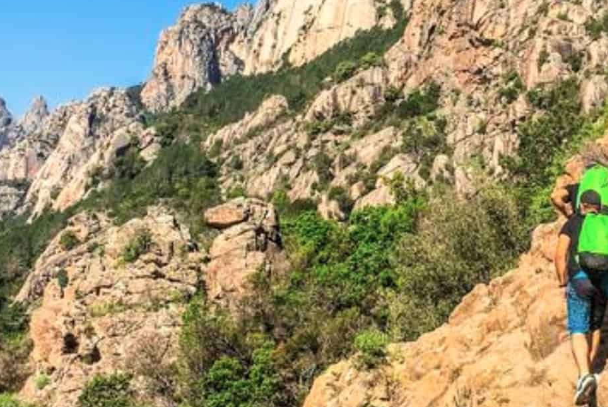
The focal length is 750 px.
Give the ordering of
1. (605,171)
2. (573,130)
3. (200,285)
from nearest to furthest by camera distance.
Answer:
1. (605,171)
2. (200,285)
3. (573,130)

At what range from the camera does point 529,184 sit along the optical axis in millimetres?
52386

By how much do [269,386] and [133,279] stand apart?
15602 mm

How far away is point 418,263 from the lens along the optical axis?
117ft

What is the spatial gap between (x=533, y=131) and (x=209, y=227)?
3495 centimetres

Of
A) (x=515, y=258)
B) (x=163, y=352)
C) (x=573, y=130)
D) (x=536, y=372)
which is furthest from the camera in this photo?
(x=573, y=130)

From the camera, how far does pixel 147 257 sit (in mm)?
48885

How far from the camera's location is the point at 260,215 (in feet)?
172

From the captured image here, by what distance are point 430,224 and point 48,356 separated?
2557cm

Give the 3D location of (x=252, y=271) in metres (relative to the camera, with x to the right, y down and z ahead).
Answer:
(-3.14, 4.12, 46.53)

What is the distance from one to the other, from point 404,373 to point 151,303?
97.8 feet

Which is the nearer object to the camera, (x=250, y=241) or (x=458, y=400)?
(x=458, y=400)

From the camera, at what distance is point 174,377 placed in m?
39.0

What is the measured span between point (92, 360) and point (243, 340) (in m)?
8.35

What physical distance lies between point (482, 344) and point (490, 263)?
692 inches

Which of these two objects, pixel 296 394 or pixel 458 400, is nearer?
pixel 458 400

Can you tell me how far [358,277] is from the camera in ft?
144

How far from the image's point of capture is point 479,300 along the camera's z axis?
1863 cm

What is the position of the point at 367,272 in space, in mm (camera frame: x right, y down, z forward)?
(3795, 4066, 44747)

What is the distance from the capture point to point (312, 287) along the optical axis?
42.8m

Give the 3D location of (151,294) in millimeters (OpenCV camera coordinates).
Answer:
(-9170, 5447, 45919)

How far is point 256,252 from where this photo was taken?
159ft

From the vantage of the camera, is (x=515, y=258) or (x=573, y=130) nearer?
(x=515, y=258)
